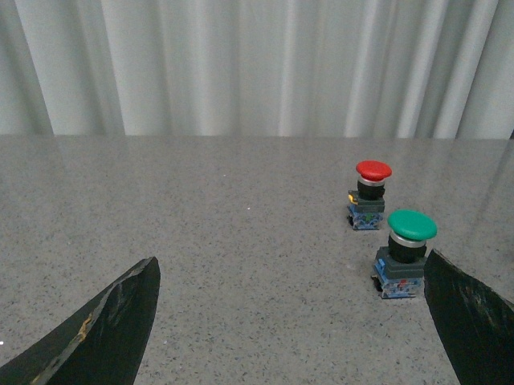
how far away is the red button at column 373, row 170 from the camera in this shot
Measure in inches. approx. 14 in
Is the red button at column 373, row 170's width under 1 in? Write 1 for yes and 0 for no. 0
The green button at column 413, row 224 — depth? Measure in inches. approx. 10 in
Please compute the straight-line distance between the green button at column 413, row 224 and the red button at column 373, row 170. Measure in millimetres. approx. 103 mm
